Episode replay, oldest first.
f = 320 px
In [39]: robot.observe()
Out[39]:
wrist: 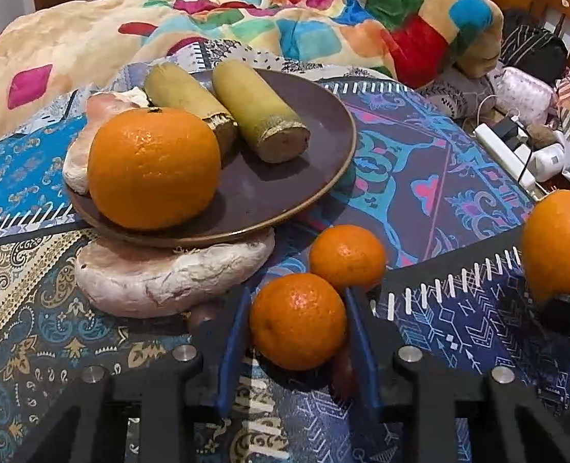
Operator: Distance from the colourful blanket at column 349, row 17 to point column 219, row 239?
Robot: 69.9 centimetres
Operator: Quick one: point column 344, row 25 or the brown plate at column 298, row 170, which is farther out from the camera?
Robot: Point column 344, row 25
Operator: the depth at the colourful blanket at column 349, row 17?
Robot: 59.5 centimetres
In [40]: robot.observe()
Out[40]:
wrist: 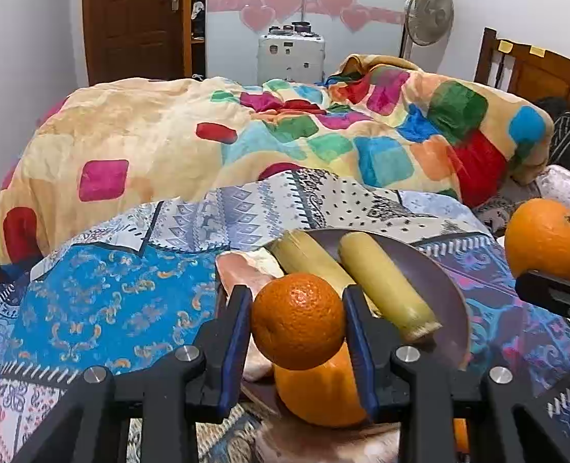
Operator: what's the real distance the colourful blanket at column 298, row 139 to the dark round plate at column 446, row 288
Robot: 44.0 centimetres
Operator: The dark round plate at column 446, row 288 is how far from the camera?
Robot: 23.8 centimetres
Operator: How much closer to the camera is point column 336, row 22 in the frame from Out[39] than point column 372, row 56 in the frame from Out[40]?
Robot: 41.2 centimetres
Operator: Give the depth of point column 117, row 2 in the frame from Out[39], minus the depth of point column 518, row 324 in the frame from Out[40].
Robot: 38.7 centimetres
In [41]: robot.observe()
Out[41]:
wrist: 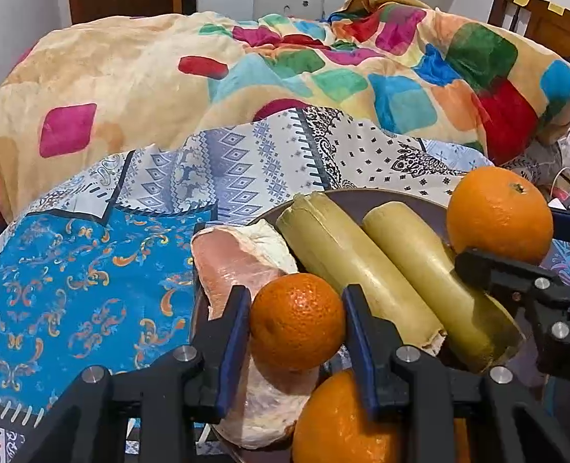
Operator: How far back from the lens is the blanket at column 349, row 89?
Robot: 43.0 centimetres
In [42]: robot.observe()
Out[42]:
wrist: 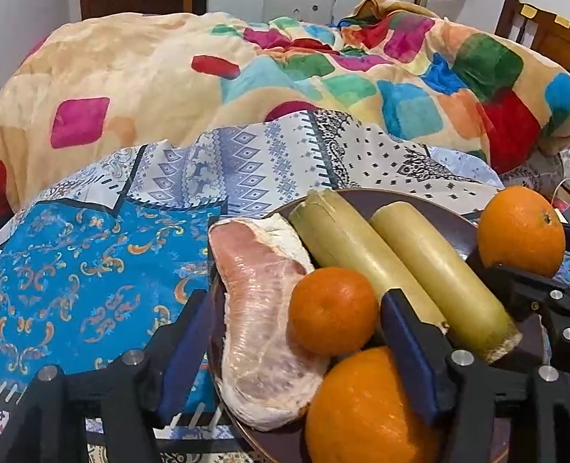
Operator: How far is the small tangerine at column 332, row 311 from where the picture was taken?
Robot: 11.7 centimetres
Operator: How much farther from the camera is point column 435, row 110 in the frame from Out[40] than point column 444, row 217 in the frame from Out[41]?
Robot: 47.1 centimetres
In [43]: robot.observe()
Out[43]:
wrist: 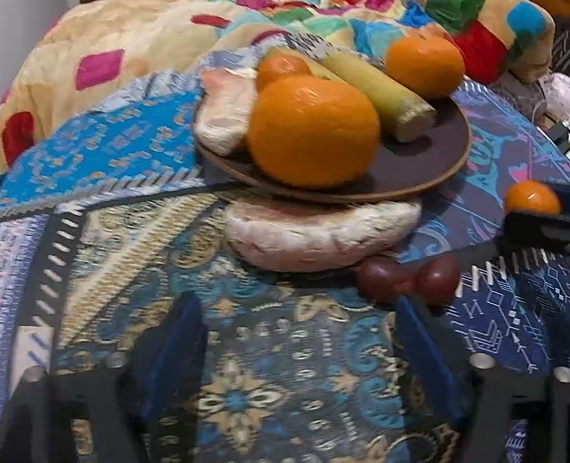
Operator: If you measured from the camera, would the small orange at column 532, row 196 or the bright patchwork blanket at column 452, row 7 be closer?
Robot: The small orange
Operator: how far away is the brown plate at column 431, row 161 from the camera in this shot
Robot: 17.2 centimetres
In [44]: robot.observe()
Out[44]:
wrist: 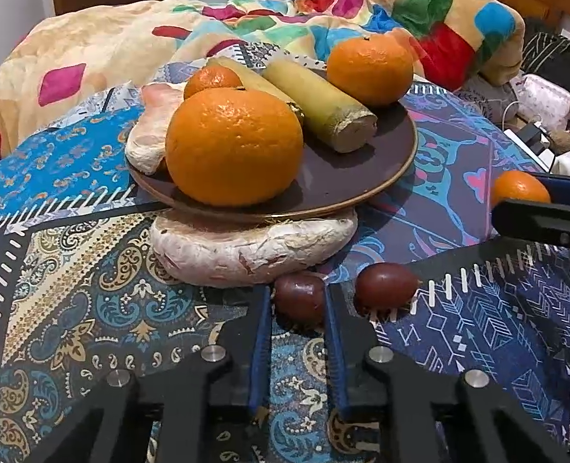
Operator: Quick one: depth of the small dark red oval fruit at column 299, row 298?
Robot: 11.7 centimetres
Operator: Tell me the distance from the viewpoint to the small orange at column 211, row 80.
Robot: 16.5 centimetres
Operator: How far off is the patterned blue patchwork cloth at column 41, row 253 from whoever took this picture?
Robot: 14.6 centimetres
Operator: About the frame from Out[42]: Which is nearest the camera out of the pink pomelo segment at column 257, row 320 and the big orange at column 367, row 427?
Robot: The big orange
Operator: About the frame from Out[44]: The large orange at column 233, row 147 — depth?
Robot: 11.9 centimetres
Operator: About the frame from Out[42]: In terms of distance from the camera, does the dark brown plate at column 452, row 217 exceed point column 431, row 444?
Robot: Yes
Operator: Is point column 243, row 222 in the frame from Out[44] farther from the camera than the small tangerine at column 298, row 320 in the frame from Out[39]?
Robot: Yes
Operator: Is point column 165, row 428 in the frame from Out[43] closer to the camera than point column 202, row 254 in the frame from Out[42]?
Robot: Yes
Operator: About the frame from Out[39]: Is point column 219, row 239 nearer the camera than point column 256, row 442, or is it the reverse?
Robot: Point column 256, row 442
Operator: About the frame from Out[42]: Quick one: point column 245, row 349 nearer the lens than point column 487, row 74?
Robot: Yes
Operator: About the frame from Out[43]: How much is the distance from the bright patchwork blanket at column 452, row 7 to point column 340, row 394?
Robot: 78.0 centimetres
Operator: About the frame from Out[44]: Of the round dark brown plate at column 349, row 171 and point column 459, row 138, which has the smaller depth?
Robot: The round dark brown plate at column 349, row 171
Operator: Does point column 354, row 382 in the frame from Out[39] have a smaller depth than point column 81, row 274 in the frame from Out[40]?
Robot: Yes
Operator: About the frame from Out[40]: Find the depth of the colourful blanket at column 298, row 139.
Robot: 59.8 centimetres
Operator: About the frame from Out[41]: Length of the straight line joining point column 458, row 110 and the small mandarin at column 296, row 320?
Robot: 49.7 centimetres
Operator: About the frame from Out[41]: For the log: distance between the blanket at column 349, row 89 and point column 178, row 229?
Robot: 35.2 centimetres
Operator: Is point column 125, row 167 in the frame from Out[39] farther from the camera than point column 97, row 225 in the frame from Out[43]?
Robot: No
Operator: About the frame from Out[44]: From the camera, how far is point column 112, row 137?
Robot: 21.8 centimetres
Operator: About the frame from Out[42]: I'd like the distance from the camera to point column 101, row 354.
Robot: 14.2 centimetres
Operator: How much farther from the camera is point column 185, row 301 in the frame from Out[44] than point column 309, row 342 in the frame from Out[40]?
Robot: 3.4 centimetres
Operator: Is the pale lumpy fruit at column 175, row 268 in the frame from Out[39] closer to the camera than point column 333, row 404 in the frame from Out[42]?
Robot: No
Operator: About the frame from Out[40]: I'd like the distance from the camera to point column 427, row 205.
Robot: 51.8 centimetres
